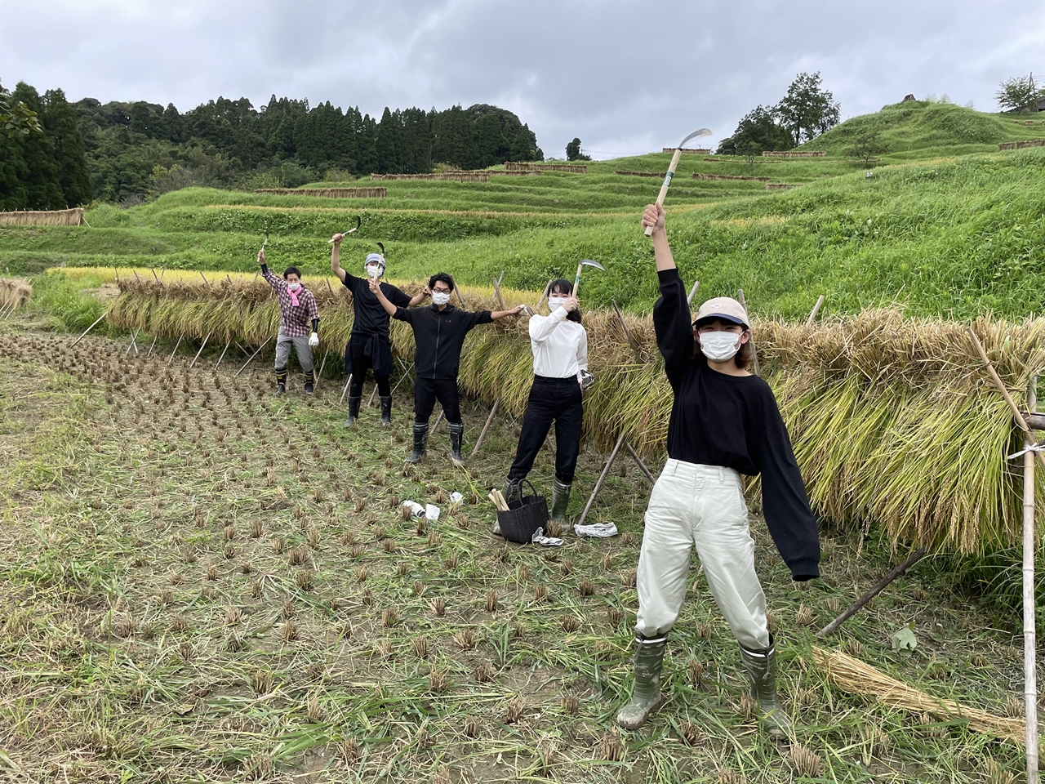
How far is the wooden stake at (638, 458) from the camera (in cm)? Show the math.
Edge pixels: (624, 440), (654, 483)
Physical size ≈ 42.5 cm
Apparent size = √((654 − 624)² + (483 − 440)²) = 52 px
Focal length ≈ 620 px
Depth = focal length × physical size ÷ apparent size = 620 × 42.5 ÷ 52 = 506.7 cm
